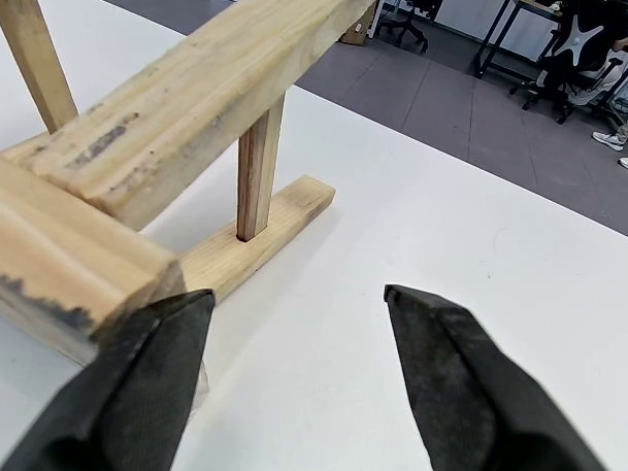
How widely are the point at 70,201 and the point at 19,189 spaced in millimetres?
16

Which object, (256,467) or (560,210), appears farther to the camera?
(560,210)

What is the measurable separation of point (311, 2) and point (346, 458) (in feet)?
0.774

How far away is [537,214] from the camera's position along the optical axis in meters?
0.360

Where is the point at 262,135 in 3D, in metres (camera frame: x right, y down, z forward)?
(-0.029, -0.055, 0.180)

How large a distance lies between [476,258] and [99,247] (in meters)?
0.304

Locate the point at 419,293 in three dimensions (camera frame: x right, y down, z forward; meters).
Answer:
(0.030, 0.017, 0.088)

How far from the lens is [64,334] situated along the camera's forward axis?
0.249 feet

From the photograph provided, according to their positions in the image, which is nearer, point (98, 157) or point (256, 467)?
point (98, 157)

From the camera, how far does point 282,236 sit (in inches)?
9.49

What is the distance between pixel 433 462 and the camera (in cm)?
6.9

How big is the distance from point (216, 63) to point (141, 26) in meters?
0.468

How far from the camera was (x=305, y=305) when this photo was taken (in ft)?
0.737

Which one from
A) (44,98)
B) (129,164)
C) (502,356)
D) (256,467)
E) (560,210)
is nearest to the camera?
(502,356)

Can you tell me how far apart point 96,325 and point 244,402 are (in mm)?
125

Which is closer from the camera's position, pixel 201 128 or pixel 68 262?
pixel 68 262

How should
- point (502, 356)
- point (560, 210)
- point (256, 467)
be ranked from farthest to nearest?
point (560, 210)
point (256, 467)
point (502, 356)

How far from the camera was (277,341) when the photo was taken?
0.657ft

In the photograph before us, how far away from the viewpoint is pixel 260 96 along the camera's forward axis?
14.0cm

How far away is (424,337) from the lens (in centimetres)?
7.5

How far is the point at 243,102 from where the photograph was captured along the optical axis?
0.431ft

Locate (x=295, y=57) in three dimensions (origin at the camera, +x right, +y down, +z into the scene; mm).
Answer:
(-9, -82, 153)

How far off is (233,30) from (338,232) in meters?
0.173
